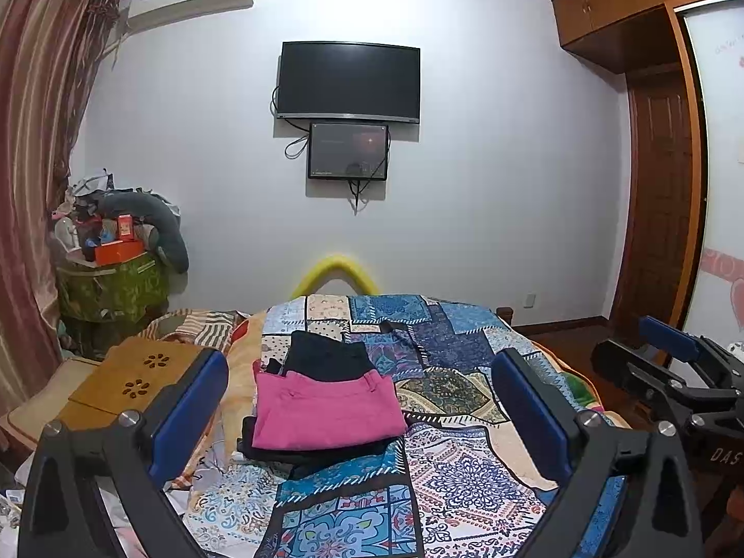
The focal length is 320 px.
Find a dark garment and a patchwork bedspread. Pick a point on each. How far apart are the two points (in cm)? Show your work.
Dark garment: pixel (319, 357), depth ≈ 65.7 cm
Patchwork bedspread: pixel (431, 516), depth ≈ 26.2 cm
Offset across the image ≈ 18.2 cm
Depth offset = 65.7 - 26.2 = 39.5 cm
Straight-line distance = √(offset across the image² + depth offset²) = √(18.2² + 39.5²) = 43.5 cm
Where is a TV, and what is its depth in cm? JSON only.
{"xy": [325, 80], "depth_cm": 140.6}
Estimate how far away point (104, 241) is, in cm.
119.9
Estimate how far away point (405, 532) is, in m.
0.244
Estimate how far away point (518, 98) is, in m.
1.573
